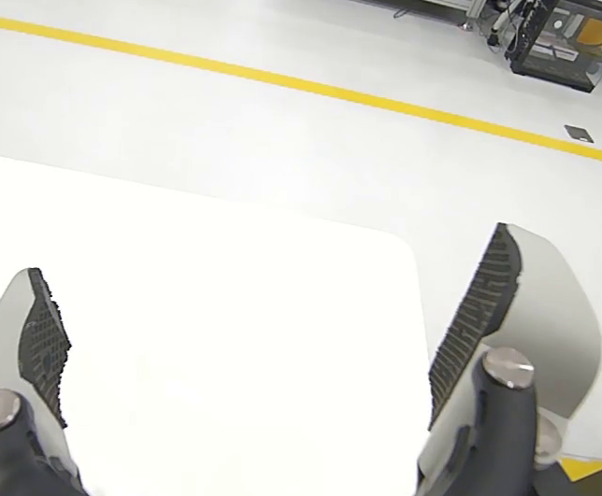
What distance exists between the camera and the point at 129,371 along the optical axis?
32.3cm

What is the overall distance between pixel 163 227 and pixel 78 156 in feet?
3.842

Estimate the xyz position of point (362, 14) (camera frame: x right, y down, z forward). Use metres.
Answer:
(0.332, -1.321, 2.520)

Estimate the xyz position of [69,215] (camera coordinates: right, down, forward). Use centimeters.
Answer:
(-21.8, -3.0, 40.7)

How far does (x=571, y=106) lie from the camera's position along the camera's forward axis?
230.1cm

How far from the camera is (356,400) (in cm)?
34.2

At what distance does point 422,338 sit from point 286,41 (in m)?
2.064

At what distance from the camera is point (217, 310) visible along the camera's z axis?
1.215ft

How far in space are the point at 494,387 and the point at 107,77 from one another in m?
1.919

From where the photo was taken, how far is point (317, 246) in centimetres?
43.7

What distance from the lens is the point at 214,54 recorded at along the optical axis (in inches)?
76.39

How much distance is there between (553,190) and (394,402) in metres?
1.720

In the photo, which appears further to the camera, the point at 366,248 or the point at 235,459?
the point at 366,248

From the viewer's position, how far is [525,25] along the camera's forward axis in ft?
7.772

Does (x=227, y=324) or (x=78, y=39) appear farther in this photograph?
(x=78, y=39)

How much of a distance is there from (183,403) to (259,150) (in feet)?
4.364

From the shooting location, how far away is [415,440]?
0.328 metres

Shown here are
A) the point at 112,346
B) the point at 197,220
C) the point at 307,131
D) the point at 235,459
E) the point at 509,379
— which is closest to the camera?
the point at 509,379

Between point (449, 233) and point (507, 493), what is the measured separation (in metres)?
1.475

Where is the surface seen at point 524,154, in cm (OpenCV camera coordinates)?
(93.1, -39.0, 189.2)

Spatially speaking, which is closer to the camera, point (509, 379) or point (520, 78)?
point (509, 379)

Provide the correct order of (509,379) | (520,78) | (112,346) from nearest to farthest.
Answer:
1. (509,379)
2. (112,346)
3. (520,78)

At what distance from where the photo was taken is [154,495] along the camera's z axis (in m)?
0.275
